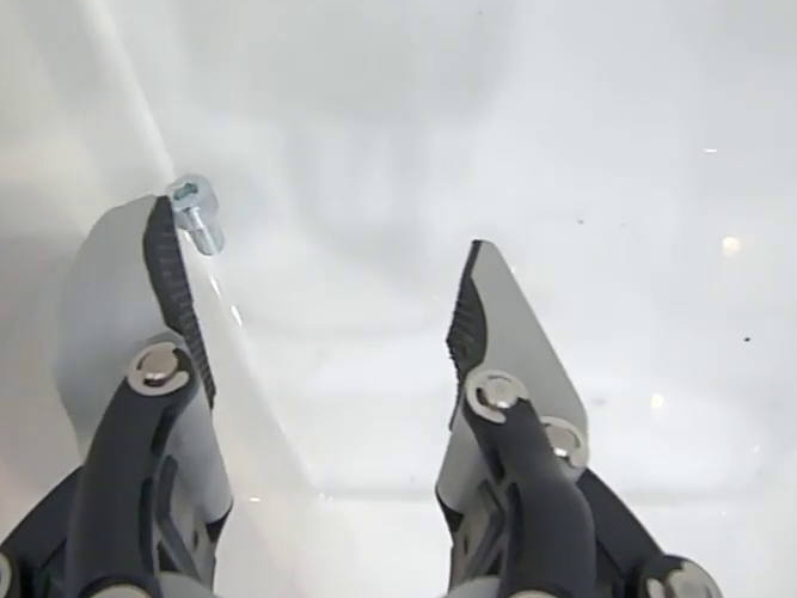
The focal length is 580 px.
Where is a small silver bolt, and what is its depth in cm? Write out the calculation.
Position in the image: (192, 197)
Opposite edges: (183, 175), (213, 255)
Size in the image = √((213 - 183)² + (255 - 175)²) = 85 px
Real size ≈ 2.3 cm
Depth = focal length · real size / size in the image = 580 · 2.3 / 85 = 15.7 cm
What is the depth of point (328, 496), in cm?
25.0
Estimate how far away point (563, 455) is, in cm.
8.4
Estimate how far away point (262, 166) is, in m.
0.143
